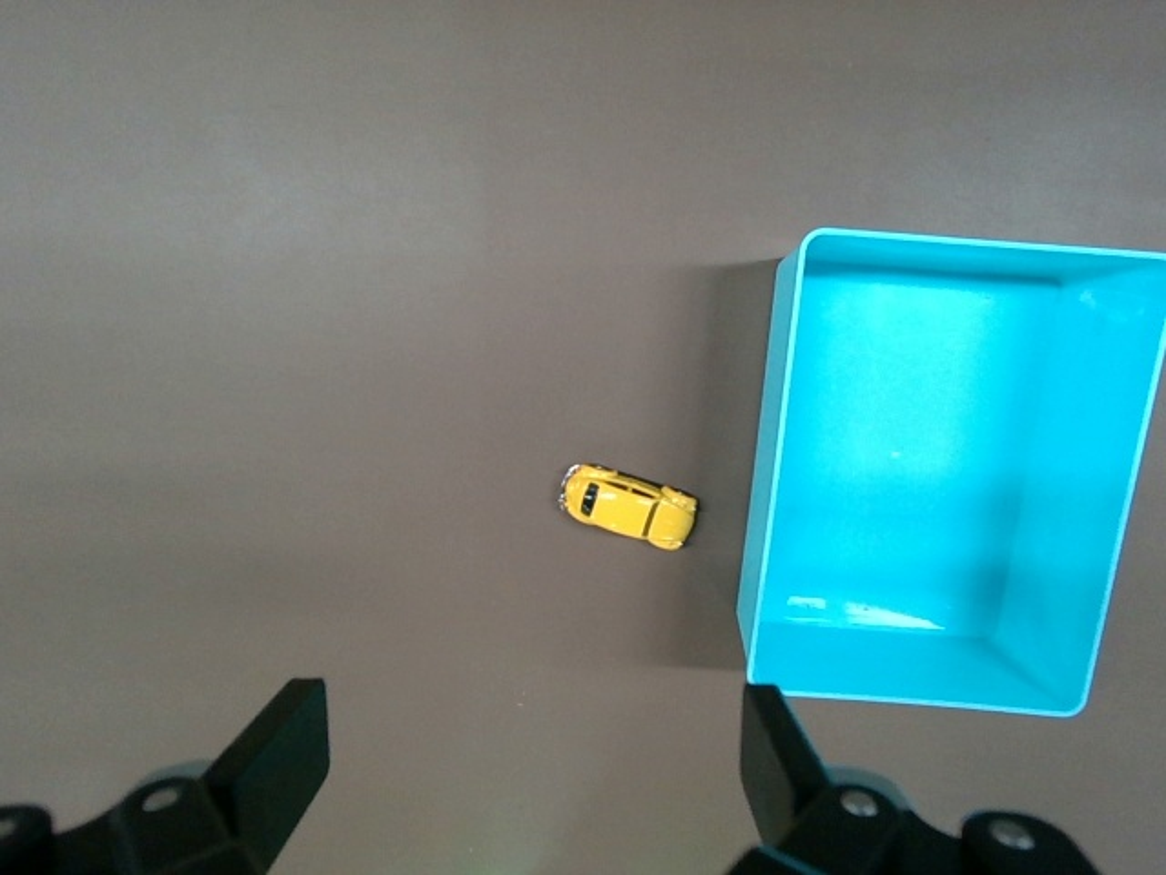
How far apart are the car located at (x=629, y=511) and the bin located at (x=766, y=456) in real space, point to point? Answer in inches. 4.5 in
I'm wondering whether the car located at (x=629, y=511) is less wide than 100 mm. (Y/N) Y
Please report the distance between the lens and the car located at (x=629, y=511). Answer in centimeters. 54.8 cm
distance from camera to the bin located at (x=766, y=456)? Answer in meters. 0.498 m
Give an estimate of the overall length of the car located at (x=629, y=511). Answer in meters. 0.109 m
